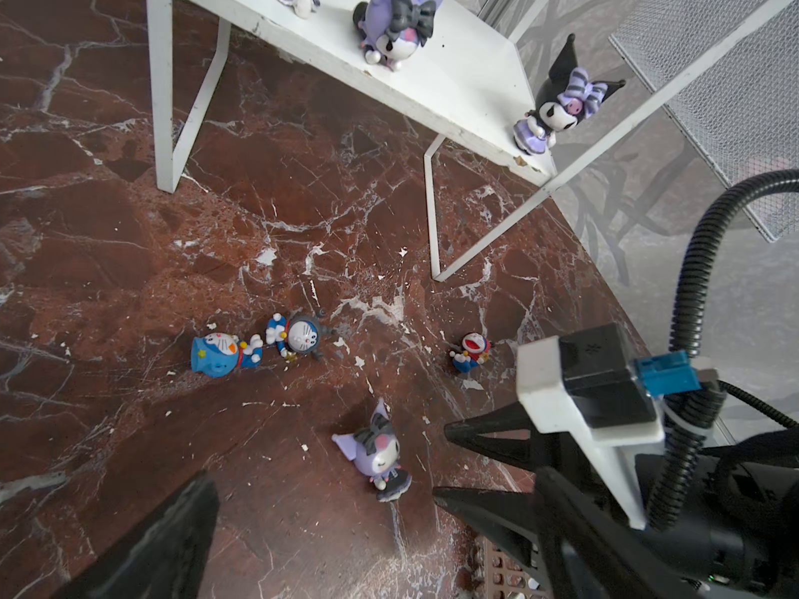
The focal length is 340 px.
| side offset from the gripper to the purple toy at (x=571, y=96) | 0.133 meters to the right |
| remaining gripper advance to the purple figurine at (x=371, y=448) | 0.114 meters |
| the purple toy at (x=571, y=96) distance from lens | 0.222 meters |
| Gripper-view vertical move to the purple toy at (x=571, y=96) | up |
